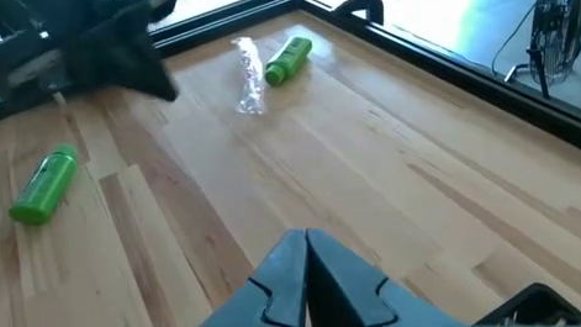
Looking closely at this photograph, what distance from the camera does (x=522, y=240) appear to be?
32.0 centimetres

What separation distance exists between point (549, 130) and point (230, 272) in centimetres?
34.2

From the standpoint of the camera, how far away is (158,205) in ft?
1.26

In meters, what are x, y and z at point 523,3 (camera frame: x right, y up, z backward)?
(1.465, 1.010, -2.593)

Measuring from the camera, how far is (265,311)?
62mm

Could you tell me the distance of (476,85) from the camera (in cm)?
46.5

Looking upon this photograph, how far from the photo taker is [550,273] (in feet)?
0.98

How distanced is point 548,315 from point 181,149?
0.36 m

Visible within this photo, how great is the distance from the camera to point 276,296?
2.63 inches

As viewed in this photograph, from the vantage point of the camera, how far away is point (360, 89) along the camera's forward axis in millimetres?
502

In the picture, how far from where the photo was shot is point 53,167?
0.41 meters

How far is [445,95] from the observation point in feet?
1.55

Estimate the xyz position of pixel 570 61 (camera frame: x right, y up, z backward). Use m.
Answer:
(1.219, 0.446, -1.798)

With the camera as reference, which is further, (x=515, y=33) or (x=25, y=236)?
(x=515, y=33)

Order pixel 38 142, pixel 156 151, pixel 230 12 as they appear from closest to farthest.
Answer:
pixel 156 151
pixel 38 142
pixel 230 12

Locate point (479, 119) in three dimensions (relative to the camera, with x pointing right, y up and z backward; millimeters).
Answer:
(201, 47, -437)

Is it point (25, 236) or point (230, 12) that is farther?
point (230, 12)

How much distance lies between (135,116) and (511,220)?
0.43 metres

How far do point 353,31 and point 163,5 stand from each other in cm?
32.1

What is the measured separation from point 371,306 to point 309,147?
14.44 inches

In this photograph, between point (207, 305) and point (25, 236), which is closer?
point (207, 305)

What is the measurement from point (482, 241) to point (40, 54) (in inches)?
14.21

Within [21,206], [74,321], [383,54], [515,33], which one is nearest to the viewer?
[74,321]
